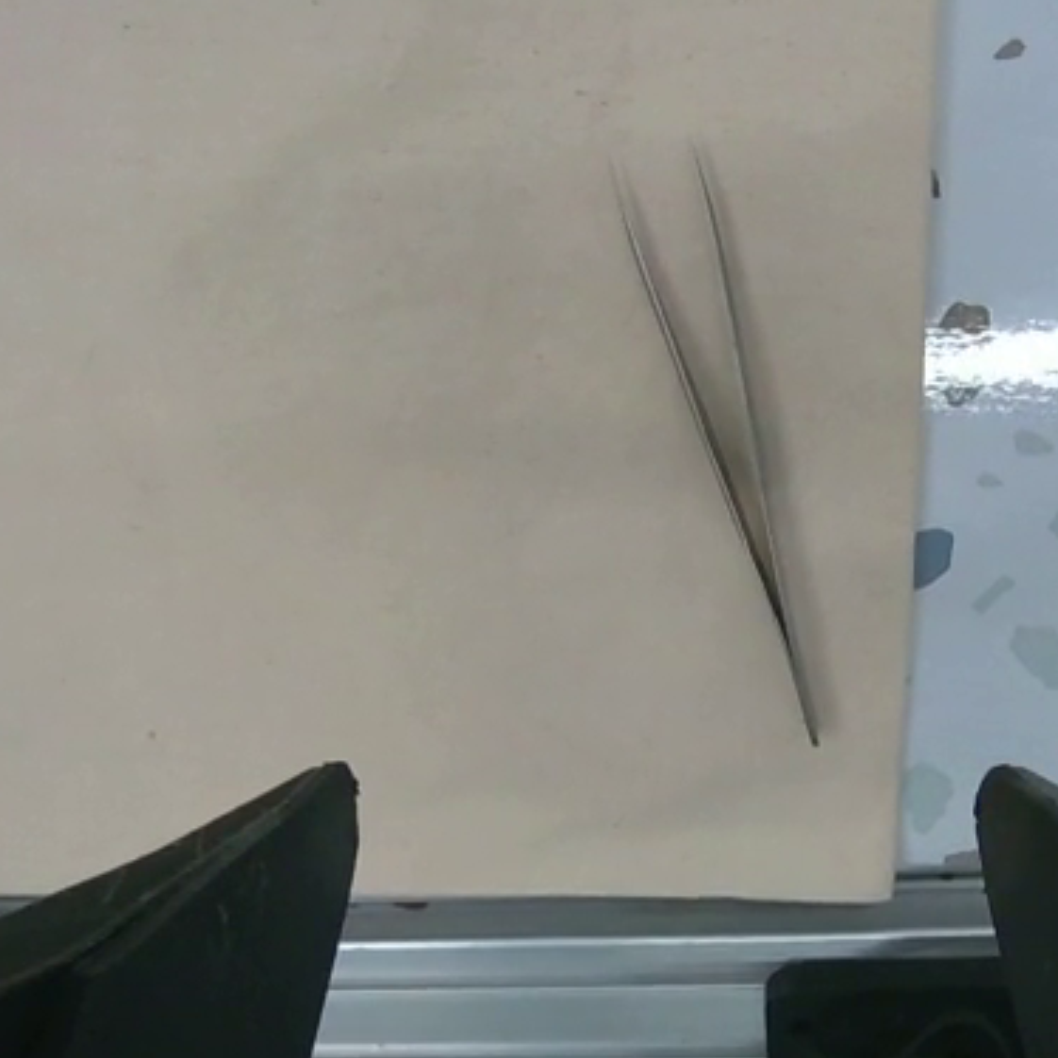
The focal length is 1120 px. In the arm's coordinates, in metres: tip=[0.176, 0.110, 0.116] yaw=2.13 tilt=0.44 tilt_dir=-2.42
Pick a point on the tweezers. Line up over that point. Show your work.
Tweezers: pixel (785, 623)
Going straight down, the gripper lands at: (707, 535)
Gap right in the image ~ 0.018 m
Gap up in the image ~ -0.021 m
Image right, in the arm's axes = (cos(yaw), sin(yaw)) = (cos(2.13), sin(2.13)) = (-0.531, 0.848)
Image up, in the arm's axes = (-sin(yaw), cos(yaw)) = (-0.848, -0.531)
Move = gap right * image right + gap up * image up = 0.018 * (-0.531, 0.848) + (-0.021) * (-0.848, -0.531) = (0.008, 0.026) m
Target = tip + move = (0.176, 0.110) + (0.008, 0.026) = (0.184, 0.136) m
Length of the move = sqrt(0.008**2 + 0.026**2) = 0.027 m
Lined up to begin with (within 0.02 m)? 0.027 >= 0.02, so no
